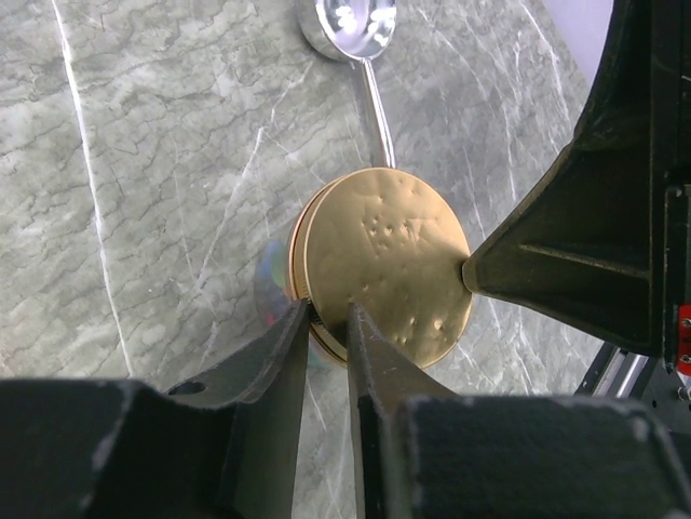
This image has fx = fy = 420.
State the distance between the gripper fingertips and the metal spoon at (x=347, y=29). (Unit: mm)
188 mm.
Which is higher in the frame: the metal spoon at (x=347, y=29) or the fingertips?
The metal spoon at (x=347, y=29).
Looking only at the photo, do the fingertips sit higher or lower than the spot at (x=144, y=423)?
Higher.
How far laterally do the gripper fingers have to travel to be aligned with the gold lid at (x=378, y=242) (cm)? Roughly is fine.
Right 2 cm.
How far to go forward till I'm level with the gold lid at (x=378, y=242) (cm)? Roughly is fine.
3 cm.
